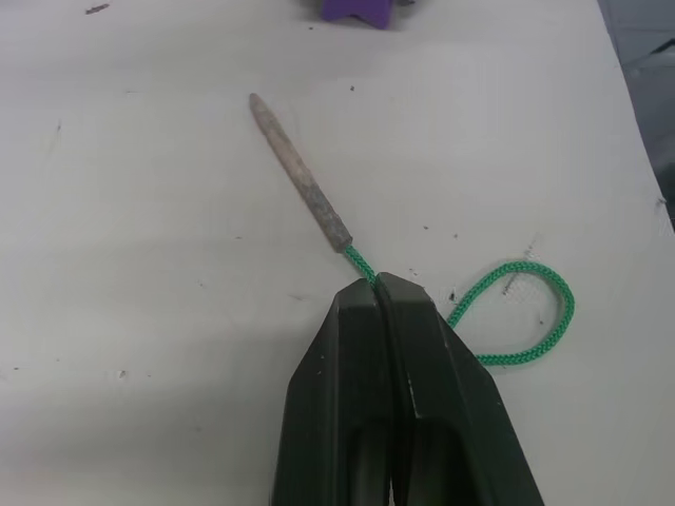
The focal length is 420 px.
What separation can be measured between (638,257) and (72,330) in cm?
14.3

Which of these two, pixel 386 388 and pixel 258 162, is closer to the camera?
pixel 386 388

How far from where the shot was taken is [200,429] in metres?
0.09

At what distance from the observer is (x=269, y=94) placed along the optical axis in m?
0.13

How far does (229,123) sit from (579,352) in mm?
113

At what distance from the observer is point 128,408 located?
0.296 ft

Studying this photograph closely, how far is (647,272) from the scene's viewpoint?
0.344ft

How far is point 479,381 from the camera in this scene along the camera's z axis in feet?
0.22

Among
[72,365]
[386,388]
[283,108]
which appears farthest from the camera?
[283,108]

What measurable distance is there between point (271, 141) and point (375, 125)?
32 mm

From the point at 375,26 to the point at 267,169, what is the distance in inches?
2.65

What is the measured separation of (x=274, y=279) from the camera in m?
0.10

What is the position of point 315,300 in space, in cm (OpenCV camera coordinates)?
(-0.5, 1.2, 10.2)

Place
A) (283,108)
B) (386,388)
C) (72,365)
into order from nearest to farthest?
(386,388), (72,365), (283,108)

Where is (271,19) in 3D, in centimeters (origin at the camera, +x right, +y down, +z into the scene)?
(-2.2, -7.9, 14.1)

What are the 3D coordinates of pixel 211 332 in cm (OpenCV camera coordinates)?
(-3.0, 1.9, 9.9)

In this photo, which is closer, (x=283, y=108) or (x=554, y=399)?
(x=554, y=399)

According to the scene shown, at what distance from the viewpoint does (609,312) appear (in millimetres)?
102

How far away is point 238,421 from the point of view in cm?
9.2

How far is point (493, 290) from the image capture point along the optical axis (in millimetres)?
105

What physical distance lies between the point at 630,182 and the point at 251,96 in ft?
0.37

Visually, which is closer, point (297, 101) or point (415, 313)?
point (415, 313)

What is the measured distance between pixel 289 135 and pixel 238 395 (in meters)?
0.07
